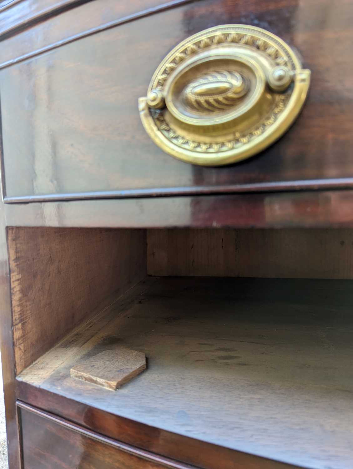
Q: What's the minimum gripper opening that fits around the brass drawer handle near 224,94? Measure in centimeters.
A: I'd say 8.1 cm.
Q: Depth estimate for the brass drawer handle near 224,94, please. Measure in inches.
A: I'd say 6.8 in.
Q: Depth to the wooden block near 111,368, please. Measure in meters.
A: 0.247 m or so.
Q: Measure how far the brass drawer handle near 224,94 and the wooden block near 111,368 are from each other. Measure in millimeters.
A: ~186 mm
